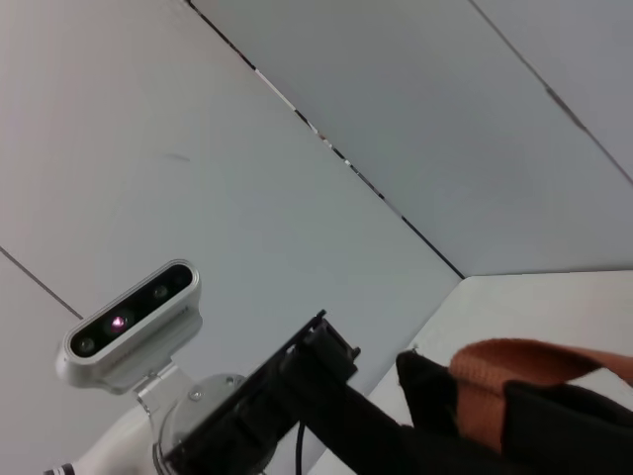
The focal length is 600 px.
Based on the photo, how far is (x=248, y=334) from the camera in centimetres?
85.1

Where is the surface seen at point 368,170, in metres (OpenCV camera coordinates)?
(0.066, -0.100, 0.875)

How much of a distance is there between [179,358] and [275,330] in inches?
5.42

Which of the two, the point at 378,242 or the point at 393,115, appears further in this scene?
the point at 378,242

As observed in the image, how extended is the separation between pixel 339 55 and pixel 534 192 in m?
0.270

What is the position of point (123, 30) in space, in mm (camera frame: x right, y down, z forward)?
(-272, -284, 823)

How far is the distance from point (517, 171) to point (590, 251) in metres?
0.120

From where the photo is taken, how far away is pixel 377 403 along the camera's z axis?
826 millimetres

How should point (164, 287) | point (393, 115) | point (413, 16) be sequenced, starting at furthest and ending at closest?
point (393, 115), point (413, 16), point (164, 287)

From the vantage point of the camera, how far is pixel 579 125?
0.526 meters

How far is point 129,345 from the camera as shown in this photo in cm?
27.2

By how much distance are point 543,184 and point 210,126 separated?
0.462 m

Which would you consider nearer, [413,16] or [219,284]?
[413,16]

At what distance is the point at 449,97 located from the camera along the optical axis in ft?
2.029

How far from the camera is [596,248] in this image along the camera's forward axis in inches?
25.15

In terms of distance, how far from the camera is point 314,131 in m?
0.893

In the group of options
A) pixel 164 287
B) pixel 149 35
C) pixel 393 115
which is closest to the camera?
pixel 164 287

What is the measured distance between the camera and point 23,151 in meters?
0.780

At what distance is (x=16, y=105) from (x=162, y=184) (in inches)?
8.09

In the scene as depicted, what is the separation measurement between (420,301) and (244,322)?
0.896 feet

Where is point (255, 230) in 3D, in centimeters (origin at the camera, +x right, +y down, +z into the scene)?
(-9.8, -1.2, 86.2)

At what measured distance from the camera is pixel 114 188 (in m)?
0.810
